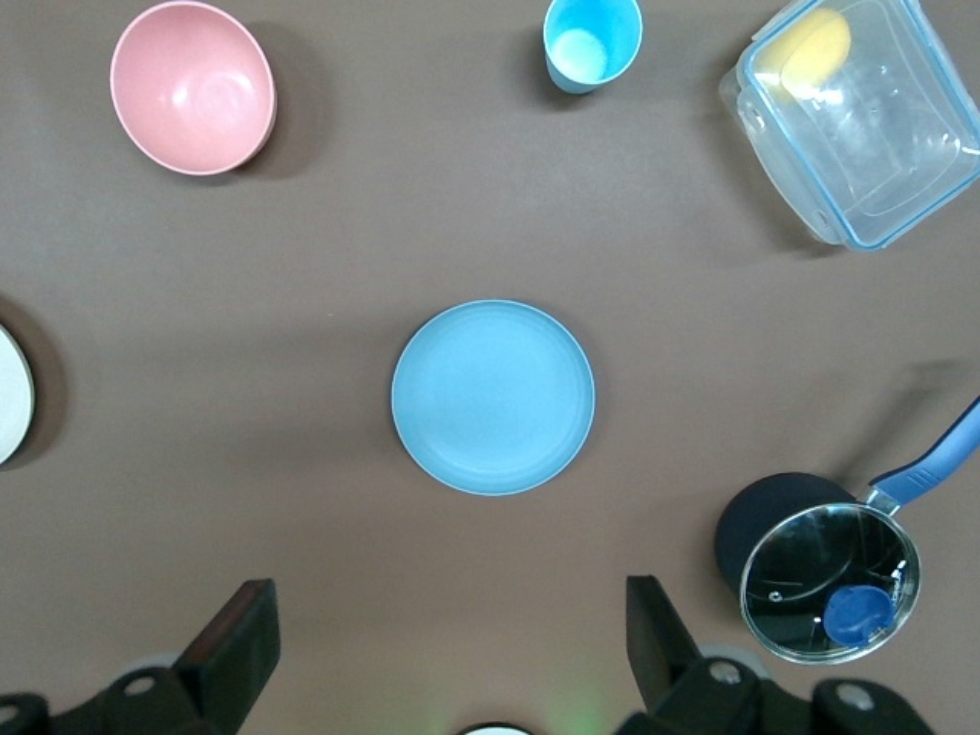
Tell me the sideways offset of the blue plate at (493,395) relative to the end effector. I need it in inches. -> 0.6 inches right.
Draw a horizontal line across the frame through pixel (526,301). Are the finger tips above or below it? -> Below.
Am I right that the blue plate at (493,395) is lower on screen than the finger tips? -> No.
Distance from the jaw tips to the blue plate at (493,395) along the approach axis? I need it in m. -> 0.437 metres.
